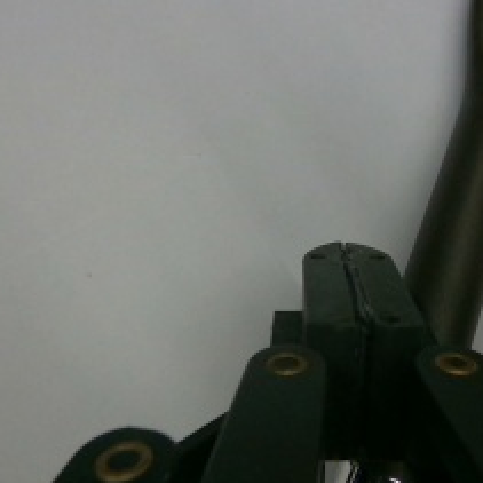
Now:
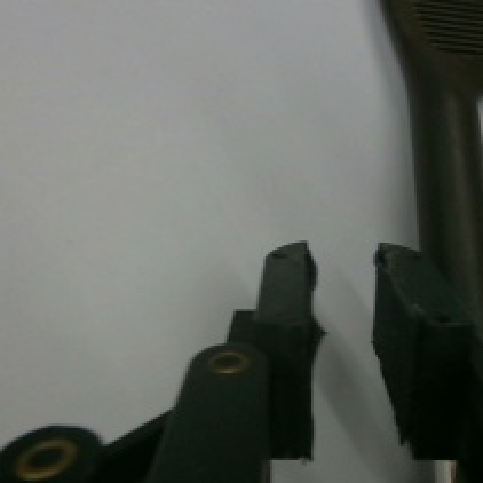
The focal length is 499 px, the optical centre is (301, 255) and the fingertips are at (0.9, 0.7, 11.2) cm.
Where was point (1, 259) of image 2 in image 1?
[16, 290]
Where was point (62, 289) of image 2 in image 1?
[82, 322]
